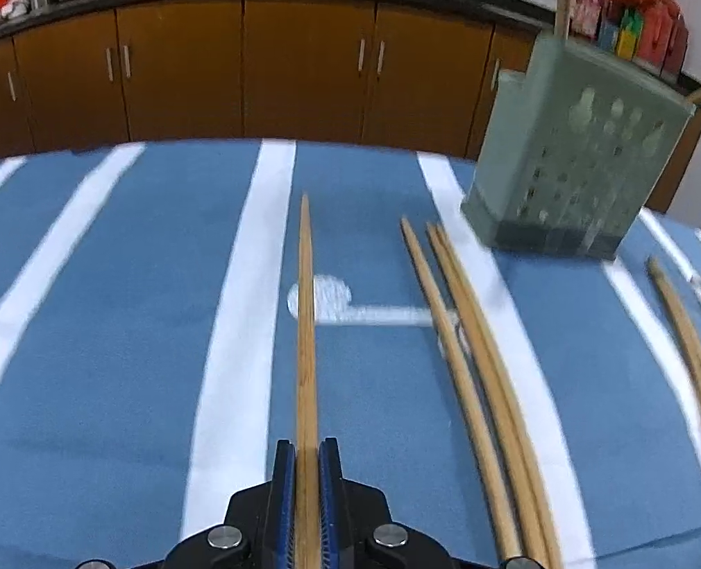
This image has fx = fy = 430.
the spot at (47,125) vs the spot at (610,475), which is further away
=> spot at (47,125)
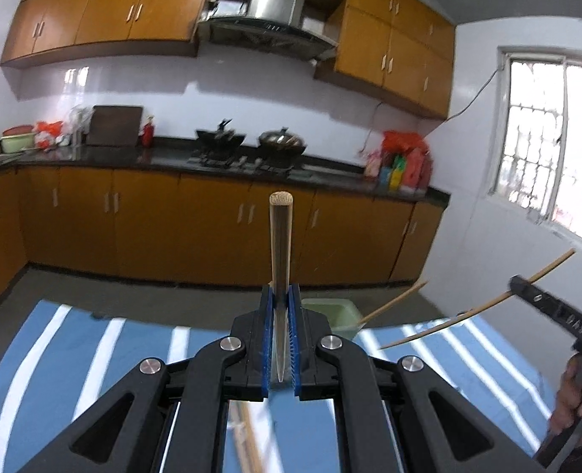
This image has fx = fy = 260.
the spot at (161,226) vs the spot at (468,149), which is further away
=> spot at (468,149)
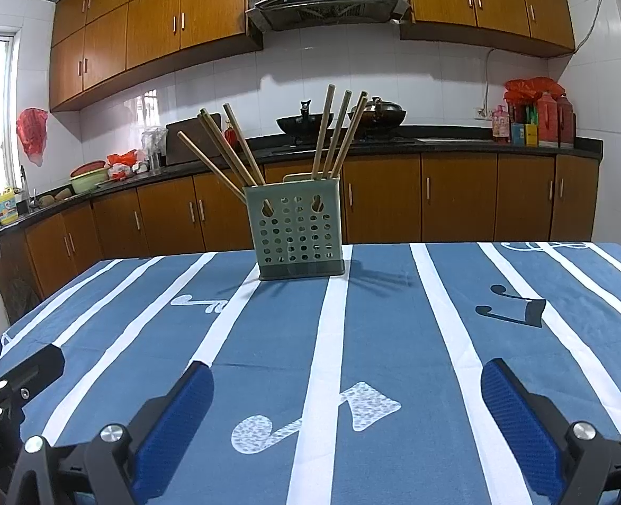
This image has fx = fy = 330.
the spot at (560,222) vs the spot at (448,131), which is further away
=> spot at (448,131)
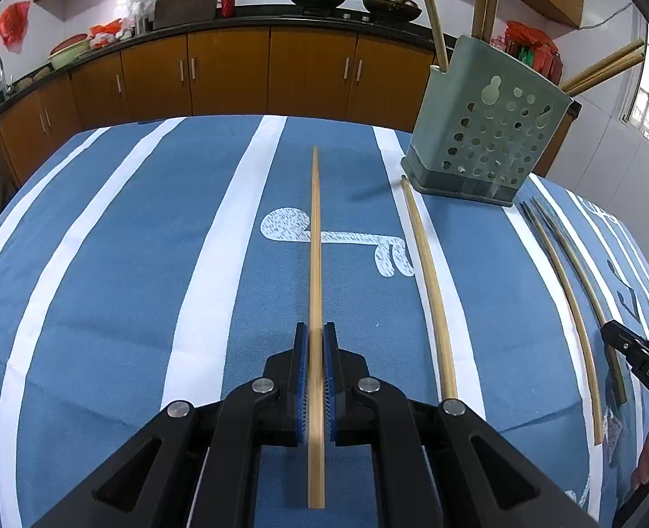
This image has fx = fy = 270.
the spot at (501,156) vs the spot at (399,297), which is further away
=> spot at (501,156)
